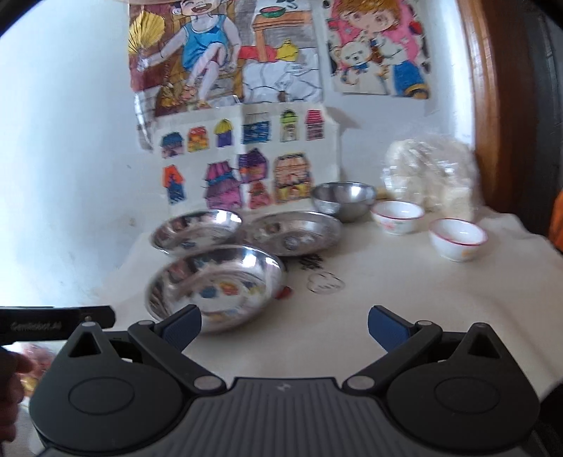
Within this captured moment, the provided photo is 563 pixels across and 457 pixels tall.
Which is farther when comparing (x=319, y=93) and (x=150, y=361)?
(x=319, y=93)

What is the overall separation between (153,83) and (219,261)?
0.382 metres

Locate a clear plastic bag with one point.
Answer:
[429, 176]

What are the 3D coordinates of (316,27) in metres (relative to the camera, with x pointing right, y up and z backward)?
(0.066, 0.445, -0.397)

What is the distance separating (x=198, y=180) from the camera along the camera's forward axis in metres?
0.505

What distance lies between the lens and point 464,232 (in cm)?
33.9

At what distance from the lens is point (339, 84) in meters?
0.458

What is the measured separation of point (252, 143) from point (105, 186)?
34.0cm

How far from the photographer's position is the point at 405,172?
456 millimetres

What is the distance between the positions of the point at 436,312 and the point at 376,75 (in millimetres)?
496

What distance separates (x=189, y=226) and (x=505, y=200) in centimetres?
74.0

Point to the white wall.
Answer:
[63, 141]

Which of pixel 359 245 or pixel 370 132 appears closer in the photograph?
pixel 359 245

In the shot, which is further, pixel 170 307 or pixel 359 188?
pixel 359 188

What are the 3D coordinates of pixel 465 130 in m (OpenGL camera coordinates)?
(0.457, 0.286, -0.497)

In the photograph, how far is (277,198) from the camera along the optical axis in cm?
54.7

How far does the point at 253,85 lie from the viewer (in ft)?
1.444

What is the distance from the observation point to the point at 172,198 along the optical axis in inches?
20.12

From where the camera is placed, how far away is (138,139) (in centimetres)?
44.1
